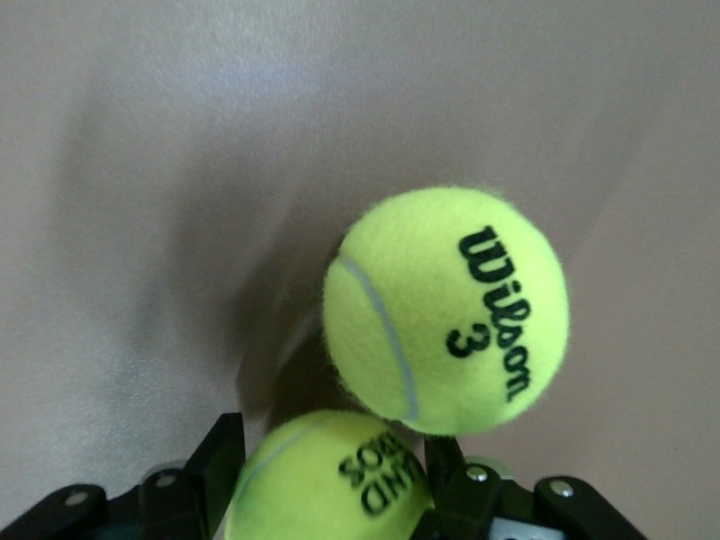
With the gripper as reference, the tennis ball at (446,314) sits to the right.
